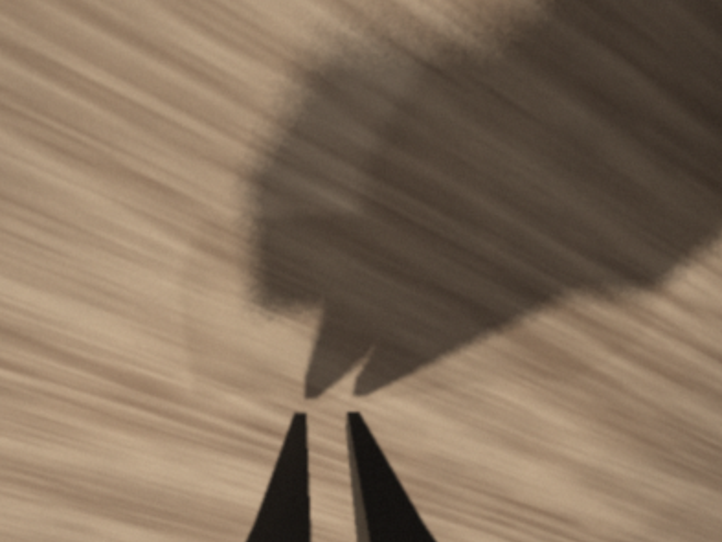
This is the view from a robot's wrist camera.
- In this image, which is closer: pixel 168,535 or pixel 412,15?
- pixel 412,15
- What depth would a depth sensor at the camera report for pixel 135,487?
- 17.3cm
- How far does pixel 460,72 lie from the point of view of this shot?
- 11.7cm
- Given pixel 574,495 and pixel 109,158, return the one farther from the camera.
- pixel 574,495
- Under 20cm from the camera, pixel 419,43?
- yes
